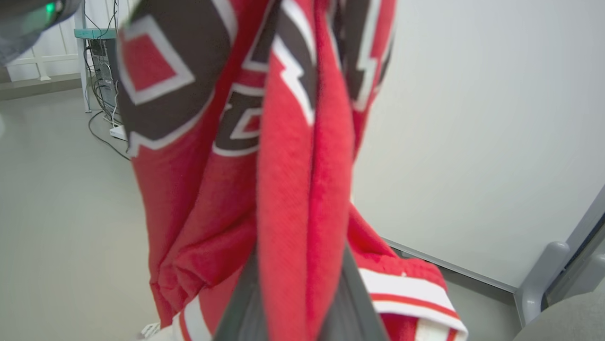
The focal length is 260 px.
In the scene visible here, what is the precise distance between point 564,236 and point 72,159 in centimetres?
170.0

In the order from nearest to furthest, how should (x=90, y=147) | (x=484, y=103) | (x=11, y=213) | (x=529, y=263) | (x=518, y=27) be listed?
(x=518, y=27)
(x=484, y=103)
(x=529, y=263)
(x=11, y=213)
(x=90, y=147)

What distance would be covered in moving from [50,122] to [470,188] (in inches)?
80.98

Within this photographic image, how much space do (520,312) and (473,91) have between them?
519 mm

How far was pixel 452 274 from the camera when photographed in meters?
0.736

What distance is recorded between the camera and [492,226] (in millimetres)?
585

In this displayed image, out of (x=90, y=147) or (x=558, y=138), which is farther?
(x=90, y=147)

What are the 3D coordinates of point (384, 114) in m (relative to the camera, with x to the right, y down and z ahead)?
(0.190, -0.130, 0.603)

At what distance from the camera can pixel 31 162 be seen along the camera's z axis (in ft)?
3.553

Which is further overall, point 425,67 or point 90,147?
point 90,147

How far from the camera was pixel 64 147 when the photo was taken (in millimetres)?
1216

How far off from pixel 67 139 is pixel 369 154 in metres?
1.528

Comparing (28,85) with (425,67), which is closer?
(425,67)

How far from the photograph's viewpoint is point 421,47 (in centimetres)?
51.4

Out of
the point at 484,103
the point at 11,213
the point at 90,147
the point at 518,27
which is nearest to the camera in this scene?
the point at 518,27

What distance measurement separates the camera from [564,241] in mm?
525

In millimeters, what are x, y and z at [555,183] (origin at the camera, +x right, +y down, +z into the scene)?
(502, 26, 494)

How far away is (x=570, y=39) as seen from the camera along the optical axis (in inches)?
15.89

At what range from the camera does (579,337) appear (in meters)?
0.290

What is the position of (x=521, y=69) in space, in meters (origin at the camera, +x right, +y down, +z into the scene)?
(0.397, -0.182, 0.452)

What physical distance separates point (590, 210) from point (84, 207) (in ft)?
4.490

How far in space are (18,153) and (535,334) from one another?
1875 mm

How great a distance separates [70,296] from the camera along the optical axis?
23.38 inches
